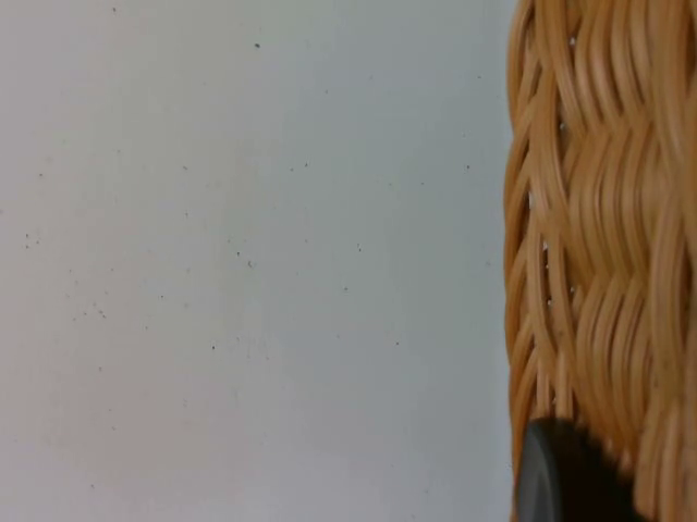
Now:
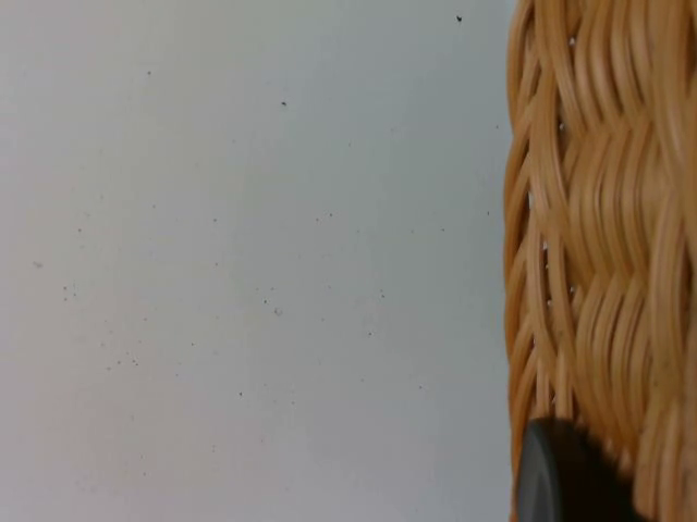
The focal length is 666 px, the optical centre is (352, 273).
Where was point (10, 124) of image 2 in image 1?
out of view
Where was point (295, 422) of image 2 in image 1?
[268, 379]
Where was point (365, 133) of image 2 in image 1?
[345, 82]
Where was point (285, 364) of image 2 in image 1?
[259, 320]
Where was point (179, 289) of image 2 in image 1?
[147, 240]
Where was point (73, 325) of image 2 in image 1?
[35, 274]
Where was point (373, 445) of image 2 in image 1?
[347, 403]
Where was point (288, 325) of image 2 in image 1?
[261, 280]
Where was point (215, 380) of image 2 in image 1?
[185, 334]
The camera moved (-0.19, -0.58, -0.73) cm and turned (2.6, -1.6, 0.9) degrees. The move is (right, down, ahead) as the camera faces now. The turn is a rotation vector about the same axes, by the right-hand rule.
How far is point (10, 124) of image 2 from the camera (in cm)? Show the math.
Same point in image 1: out of view, so can't triangulate
Depth ~ 22.1 cm
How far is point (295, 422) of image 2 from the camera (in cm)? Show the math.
Same point in image 1: (268, 379)
Lens distortion: small
Without the rotation = (268, 379) rotated by (-2.6, 1.6, -0.9) degrees = (288, 411)
Parallax in y = 411 - 422 = -11 px
Pixels from centre = 411 - 273 = 138 px
Depth = (focal length * move down - pixels from centre * move ahead) / parallax = (666 * (-0.58) - 138 * (-0.73)) / (-11) = (-386.28 - (-100.74)) / (-11) = -285.54 / (-11) = 26.0 cm
